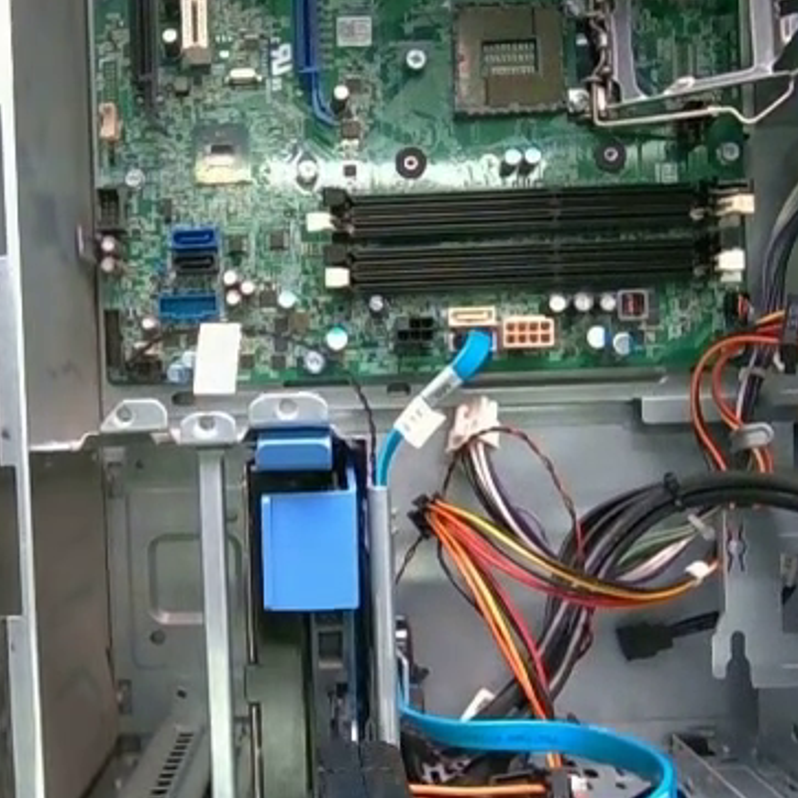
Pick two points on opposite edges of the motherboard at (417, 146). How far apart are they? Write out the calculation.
Physical span ~ 24.4 cm
Opposite edges: (97, 146), (744, 146)
Apparent span = 744 - 97 = 647 px
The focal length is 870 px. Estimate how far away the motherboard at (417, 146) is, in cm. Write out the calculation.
Depth = focal length * physical span / apparent span = 870 * 24.4 / 647 = 32.8 cm
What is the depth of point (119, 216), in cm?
32.5
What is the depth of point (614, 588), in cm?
26.9
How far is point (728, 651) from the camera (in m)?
0.287
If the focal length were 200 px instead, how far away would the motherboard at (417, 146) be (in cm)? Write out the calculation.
Depth = focal length * physical span / apparent span = 200 * 24.4 / 647 = 7.5 cm
